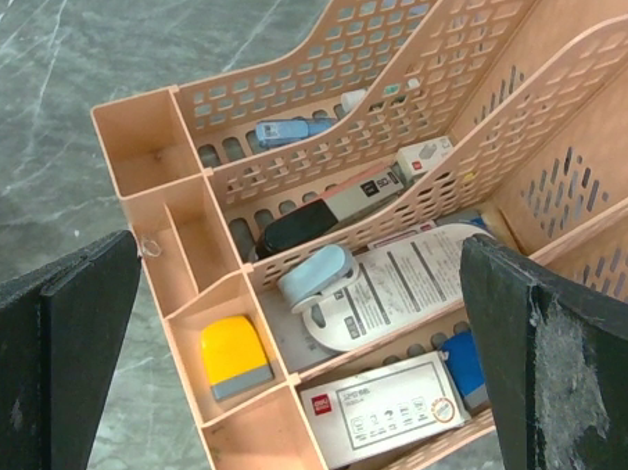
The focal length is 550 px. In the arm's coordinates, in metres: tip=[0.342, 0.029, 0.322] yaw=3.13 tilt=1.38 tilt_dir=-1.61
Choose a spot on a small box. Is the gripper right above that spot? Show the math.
Small box: pixel (366, 415)
Spot straight below the gripper: (258, 377)
Error right in the picture ≈ 0.079 m
Error up in the picture ≈ -0.023 m
Picture right, in the arm's axes = (cos(yaw), sin(yaw)) = (cos(3.13), sin(3.13)) = (-1.000, 0.012)
Picture up, in the arm's axes = (-sin(yaw), cos(yaw)) = (-0.012, -1.000)
Move = error right * picture right + error up * picture up = 0.079 * (-1.000, 0.012) + (-0.023) * (-0.012, -1.000) = (-0.079, 0.024) m
Goal = tip + move = (0.342, 0.029) + (-0.079, 0.024) = (0.263, 0.053) m
Length of the move = sqrt((-0.079)^2 + 0.024^2) = 0.083 m
Lined up (within 0.02 m)? 0.083 >= 0.02, so no
